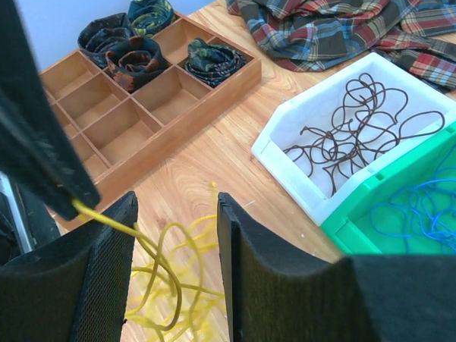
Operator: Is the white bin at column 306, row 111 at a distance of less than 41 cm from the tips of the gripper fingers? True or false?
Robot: True
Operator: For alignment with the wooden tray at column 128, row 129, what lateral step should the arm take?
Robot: Left: 8.9 cm
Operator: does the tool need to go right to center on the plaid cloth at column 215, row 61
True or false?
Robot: True
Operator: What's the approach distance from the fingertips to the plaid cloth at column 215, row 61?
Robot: 31.8 cm
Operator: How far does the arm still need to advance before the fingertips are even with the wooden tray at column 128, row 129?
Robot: 26.8 cm
